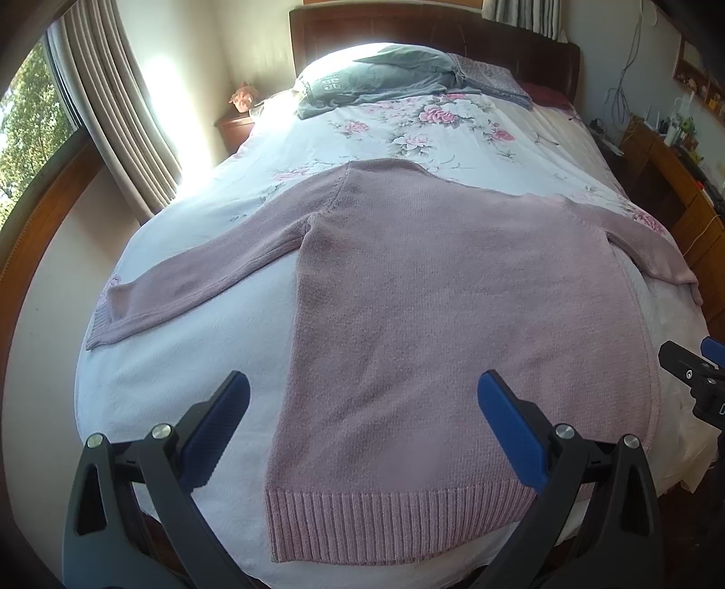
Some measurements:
<question>Give a pixel on a bed, and its distance along the optical axis in cm.</question>
<answer>(181,376), 27.4 centimeters</answer>
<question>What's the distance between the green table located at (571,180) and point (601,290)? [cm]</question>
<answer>not in frame</answer>
<question>Point (567,170) farther than point (215,481) by? [cm]</question>
<answer>40.5 centimeters</answer>
<question>Work out how far the sweater located at (453,326) is from the camera's viewpoint. [cm]</question>
<answer>26.5 centimeters</answer>
<question>Please report the distance between the lens and point (477,304). [cm]</question>
<answer>27.1 centimeters</answer>
